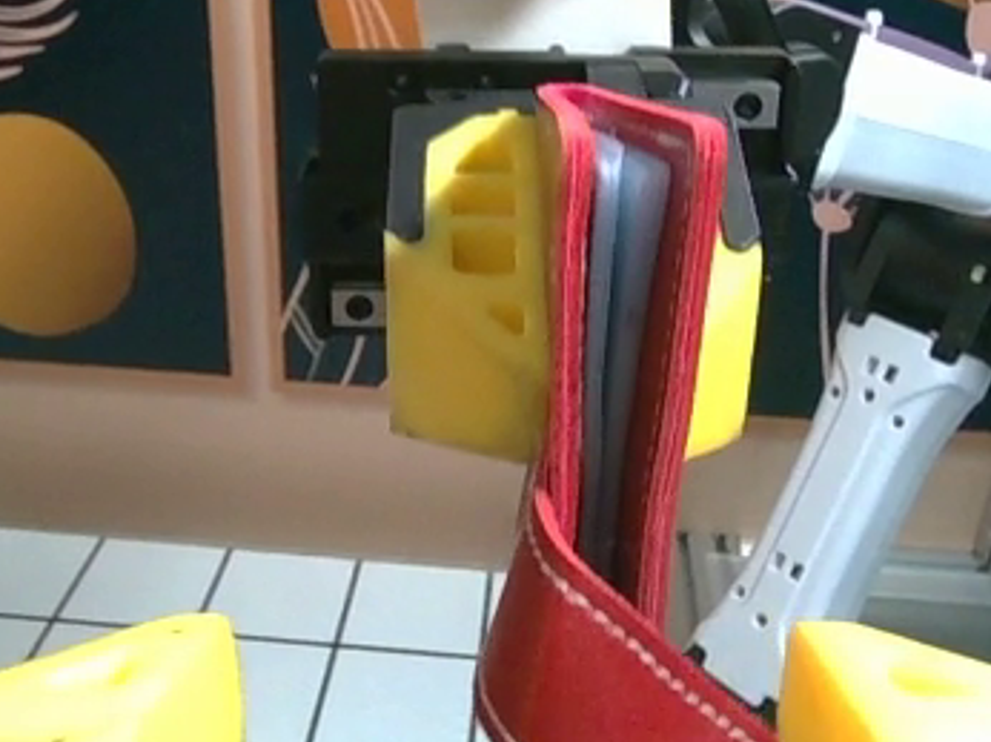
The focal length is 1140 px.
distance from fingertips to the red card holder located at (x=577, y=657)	3.5 centimetres.
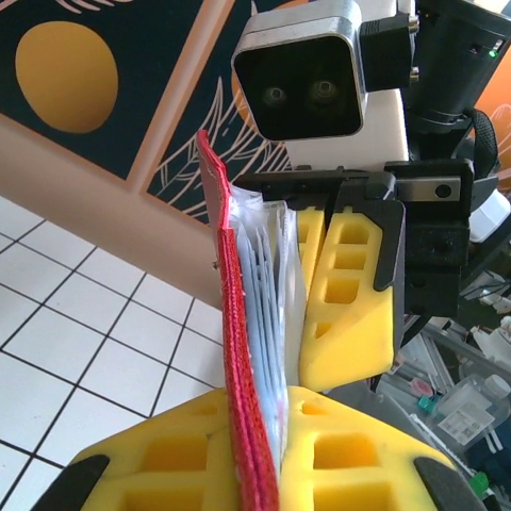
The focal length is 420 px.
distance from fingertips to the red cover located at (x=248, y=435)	3.4 centimetres.
